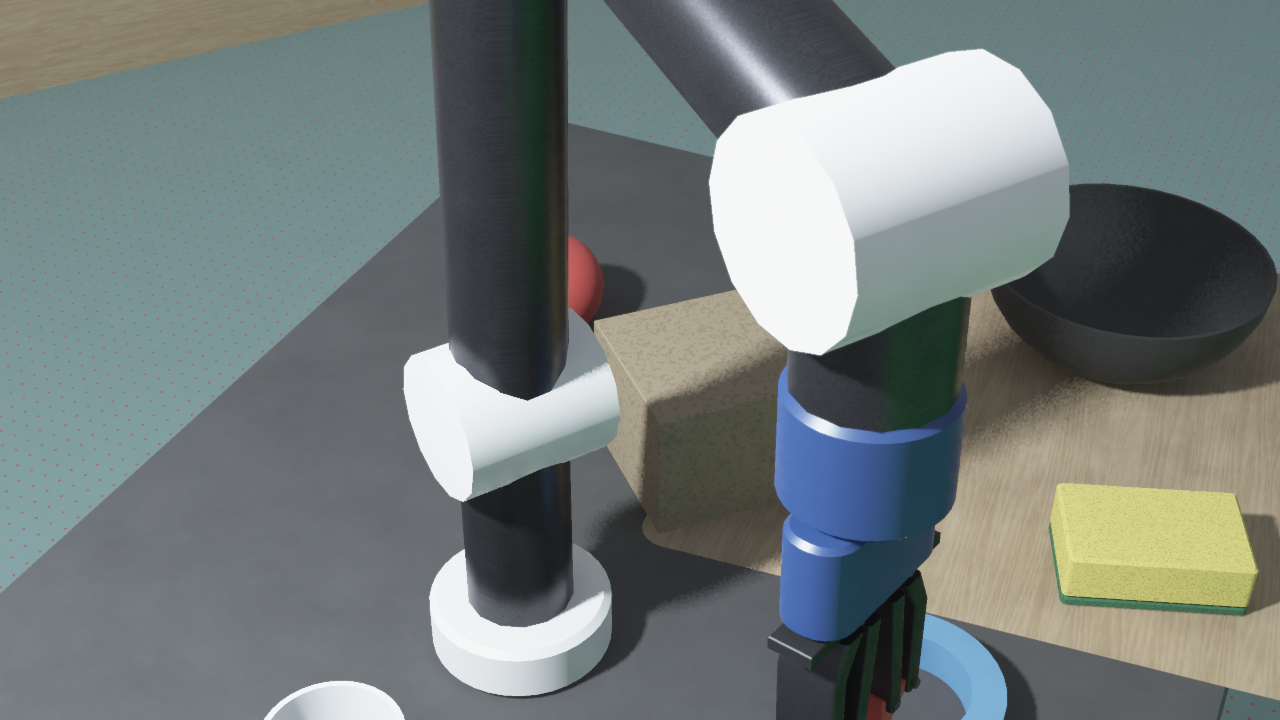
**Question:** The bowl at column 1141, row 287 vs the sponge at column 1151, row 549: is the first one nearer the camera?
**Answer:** No.

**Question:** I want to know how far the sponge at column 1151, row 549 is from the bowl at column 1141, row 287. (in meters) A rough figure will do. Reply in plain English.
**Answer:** About 0.31 m, straight-line.

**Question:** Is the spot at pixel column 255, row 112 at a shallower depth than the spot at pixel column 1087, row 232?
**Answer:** No.

